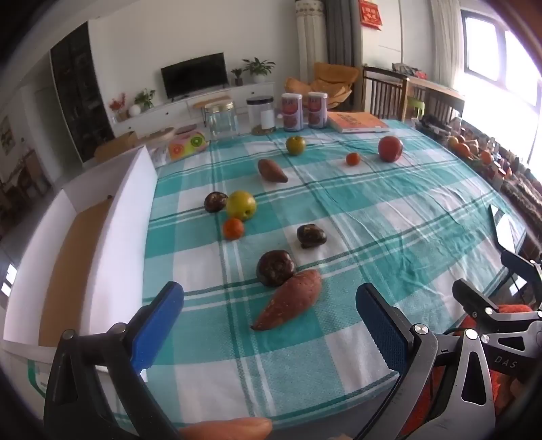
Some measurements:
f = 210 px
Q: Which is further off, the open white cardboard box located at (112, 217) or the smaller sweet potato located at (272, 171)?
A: It would be the smaller sweet potato.
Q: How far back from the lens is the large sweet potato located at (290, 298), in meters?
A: Roughly 0.207 m.
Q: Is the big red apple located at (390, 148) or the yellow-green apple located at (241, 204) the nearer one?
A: The yellow-green apple.
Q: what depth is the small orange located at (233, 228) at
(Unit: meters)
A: Somewhere near 0.301 m.
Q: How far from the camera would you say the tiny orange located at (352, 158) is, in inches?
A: Around 16.9 in.
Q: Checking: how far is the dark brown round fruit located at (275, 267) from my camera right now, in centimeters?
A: 24.6 cm or so.
